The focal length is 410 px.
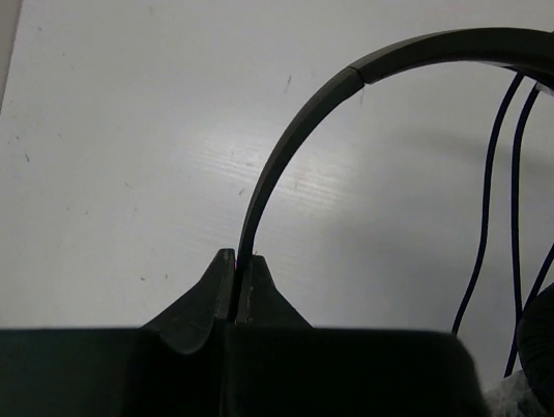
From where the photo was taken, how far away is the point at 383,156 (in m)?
0.34

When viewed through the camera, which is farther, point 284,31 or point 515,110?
point 284,31

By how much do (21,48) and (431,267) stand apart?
1.498ft

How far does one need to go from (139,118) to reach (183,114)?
4.7 cm

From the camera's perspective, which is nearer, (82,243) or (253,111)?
(253,111)

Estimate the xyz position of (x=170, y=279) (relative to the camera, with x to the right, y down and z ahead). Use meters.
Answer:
(-0.102, 0.068, 0.384)

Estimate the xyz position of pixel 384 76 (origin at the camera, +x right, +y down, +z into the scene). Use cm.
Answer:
(2.8, -3.4, 10.7)

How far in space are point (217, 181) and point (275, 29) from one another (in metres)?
0.14

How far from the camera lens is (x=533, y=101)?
308mm

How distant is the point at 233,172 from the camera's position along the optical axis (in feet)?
1.20

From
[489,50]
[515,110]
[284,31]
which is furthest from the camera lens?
[284,31]

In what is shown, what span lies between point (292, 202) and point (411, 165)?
10.2 cm

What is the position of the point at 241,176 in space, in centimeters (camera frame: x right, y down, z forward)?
(-3.2, -2.8, 36.5)

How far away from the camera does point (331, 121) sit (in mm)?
346

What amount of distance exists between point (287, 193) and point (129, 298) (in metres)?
0.19

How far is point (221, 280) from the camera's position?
111 millimetres

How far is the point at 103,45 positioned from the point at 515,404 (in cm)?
42.4

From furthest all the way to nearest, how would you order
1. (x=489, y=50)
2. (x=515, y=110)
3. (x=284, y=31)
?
(x=284, y=31) > (x=515, y=110) > (x=489, y=50)

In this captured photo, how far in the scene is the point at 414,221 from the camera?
334mm

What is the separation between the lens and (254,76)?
1.180 ft

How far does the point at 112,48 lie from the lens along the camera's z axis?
39.1 cm

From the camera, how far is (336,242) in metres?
0.35

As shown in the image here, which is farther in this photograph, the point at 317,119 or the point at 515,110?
the point at 515,110
